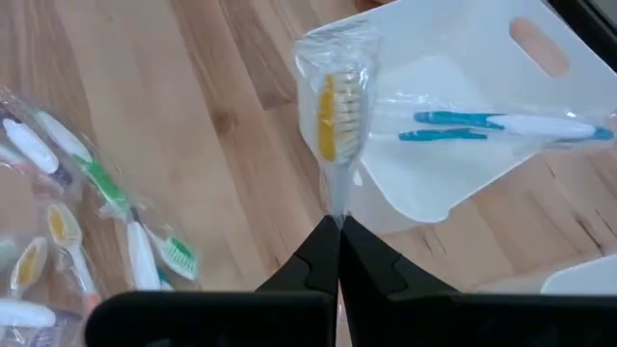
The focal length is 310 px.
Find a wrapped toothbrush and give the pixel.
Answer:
(337,125)

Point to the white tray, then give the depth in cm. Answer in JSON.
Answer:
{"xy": [463, 145], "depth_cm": 22.7}

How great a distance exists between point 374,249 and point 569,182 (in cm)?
29.0

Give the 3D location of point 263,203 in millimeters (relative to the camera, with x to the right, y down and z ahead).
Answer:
(-34, 22, 237)

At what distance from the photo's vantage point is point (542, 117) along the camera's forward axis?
20.4 centimetres

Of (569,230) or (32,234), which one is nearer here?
(32,234)

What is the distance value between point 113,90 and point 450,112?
0.269m

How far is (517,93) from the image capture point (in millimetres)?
269

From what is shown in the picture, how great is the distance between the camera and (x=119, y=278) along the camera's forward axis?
20.5 cm

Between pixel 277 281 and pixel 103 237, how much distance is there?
0.672 ft

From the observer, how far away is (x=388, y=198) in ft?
0.539

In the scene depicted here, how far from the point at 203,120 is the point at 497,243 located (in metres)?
0.255

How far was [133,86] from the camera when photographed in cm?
26.1

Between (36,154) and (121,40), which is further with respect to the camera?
(121,40)

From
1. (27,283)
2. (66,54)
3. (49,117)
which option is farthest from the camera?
(66,54)

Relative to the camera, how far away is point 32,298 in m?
0.194

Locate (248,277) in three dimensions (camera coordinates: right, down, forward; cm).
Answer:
(-4.2, 7.1, 21.6)

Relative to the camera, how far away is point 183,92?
10.41 inches

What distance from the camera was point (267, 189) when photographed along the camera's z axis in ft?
0.791
